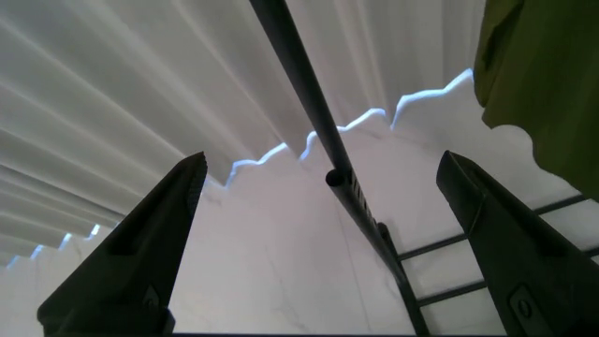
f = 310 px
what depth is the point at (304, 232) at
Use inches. approximately 45.4 inches
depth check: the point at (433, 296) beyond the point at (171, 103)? no
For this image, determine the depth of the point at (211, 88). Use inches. approximately 40.6 inches
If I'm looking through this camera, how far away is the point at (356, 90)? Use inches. approximately 46.4 inches
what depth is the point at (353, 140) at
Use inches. approximately 50.4 inches
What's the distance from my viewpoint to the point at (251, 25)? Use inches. approximately 35.9 inches
